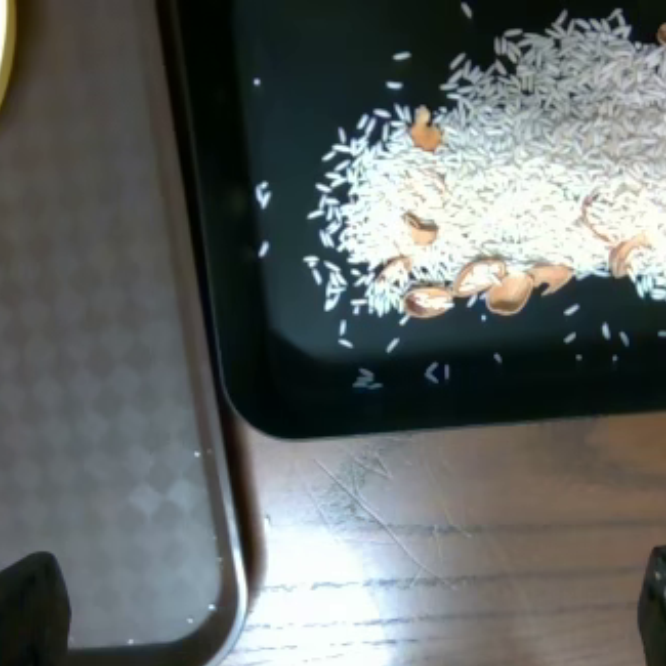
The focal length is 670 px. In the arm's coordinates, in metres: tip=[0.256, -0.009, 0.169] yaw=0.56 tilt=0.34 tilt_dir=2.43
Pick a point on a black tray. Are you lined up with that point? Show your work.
Black tray: pixel (316, 48)
Spot straight below the gripper: (386, 413)
Error right in the image ≈ -0.029 m
Error up in the image ≈ 0.141 m
Image right, in the arm's axes = (cos(yaw), sin(yaw)) = (cos(0.56), sin(0.56)) = (0.847, 0.531)
Image up, in the arm's axes = (-sin(yaw), cos(yaw)) = (-0.531, 0.847)
Move = error right · image right + error up · image up = -0.029 · (0.847, 0.531) + 0.141 · (-0.531, 0.847) = (-0.099, 0.104) m
Goal = tip + move = (0.256, -0.009) + (-0.099, 0.104) = (0.157, 0.095) m
Distance to move = √((-0.099)² + 0.104²) = 0.144 m
Lined up (within 0.02 m)? 0.144 ≥ 0.02, so no
